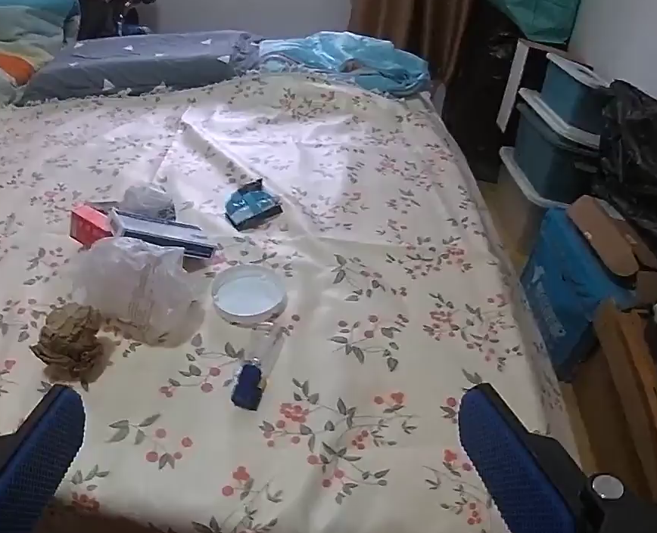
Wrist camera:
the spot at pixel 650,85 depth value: 118.9 centimetres
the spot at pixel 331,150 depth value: 88.2 centimetres
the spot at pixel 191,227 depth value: 61.3 centimetres
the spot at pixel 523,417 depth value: 46.3 centimetres
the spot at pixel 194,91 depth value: 105.8 centimetres
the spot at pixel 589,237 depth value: 115.4 centimetres
